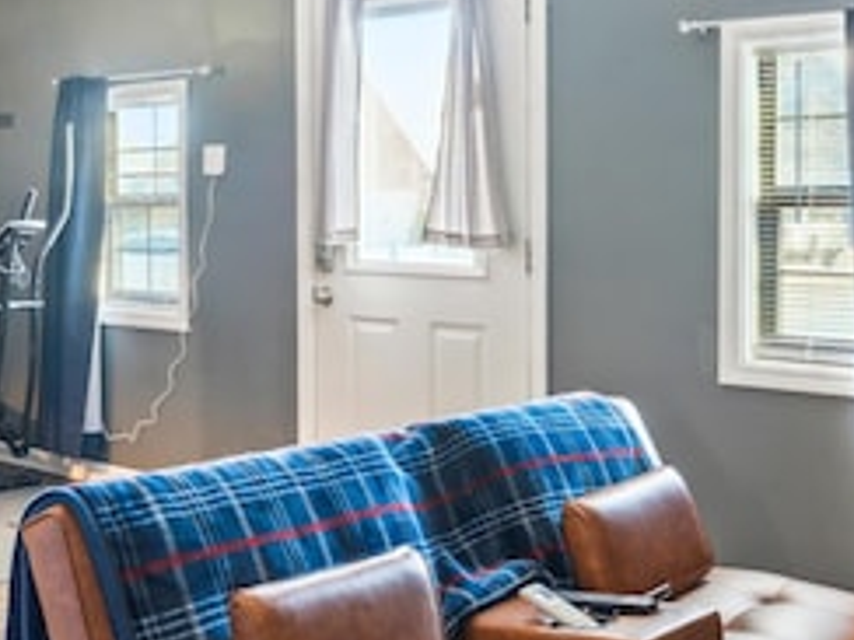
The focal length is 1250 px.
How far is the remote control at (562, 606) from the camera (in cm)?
220.9
